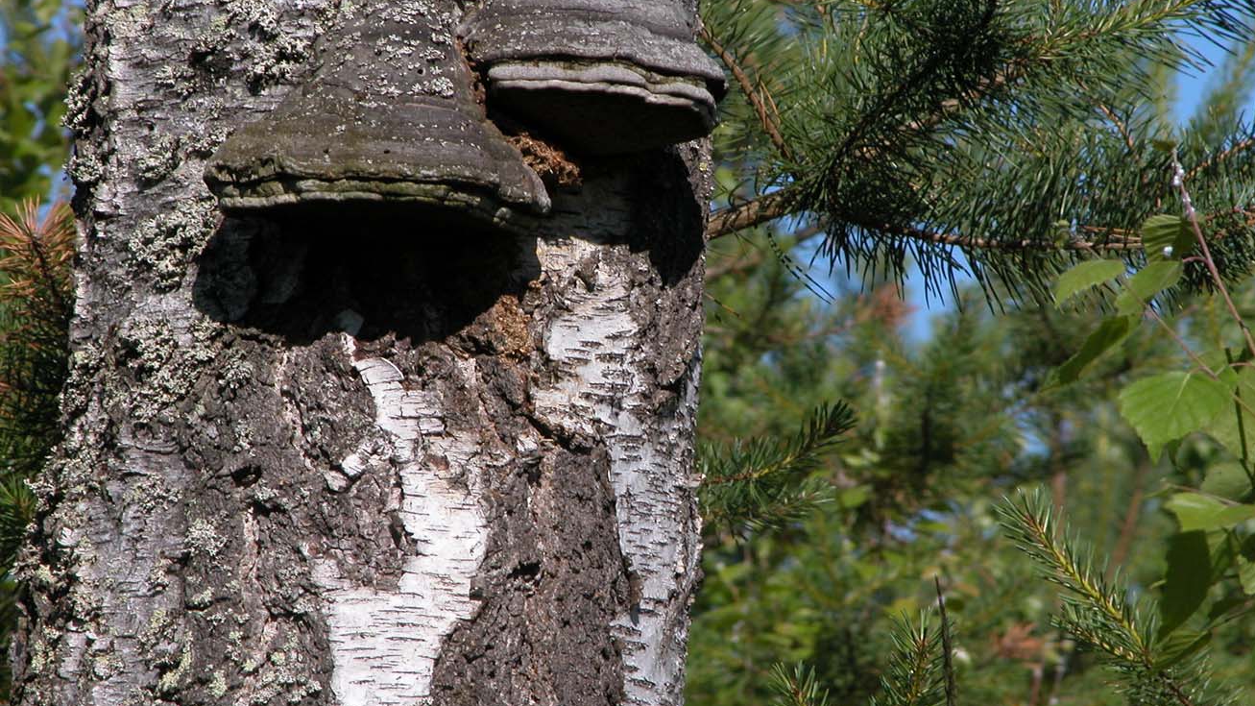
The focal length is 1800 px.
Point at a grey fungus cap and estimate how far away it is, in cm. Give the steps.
Pixel: (380, 131)
Edges: (233, 133), (498, 131)
Size in the image = sqrt((498 - 233)^2 + (133 - 131)^2) = 265 px
True size ≈ 11.0 cm
Depth = focal length * true size / size in the image = 1800 * 11.0 / 265 = 74.7 cm
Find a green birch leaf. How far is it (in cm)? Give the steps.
Pixel: (1171, 405)
Edges: (1123, 417), (1230, 390)
Size in the image = sqrt((1230 - 1123)^2 + (417 - 390)^2) = 110 px
True size ≈ 4.7 cm
Depth = focal length * true size / size in the image = 1800 * 4.7 / 110 = 76.9 cm
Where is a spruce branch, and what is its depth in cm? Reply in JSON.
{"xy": [1106, 619], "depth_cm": 109.1}
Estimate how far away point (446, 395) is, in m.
0.797
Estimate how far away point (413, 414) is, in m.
0.788
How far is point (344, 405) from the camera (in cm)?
78.2
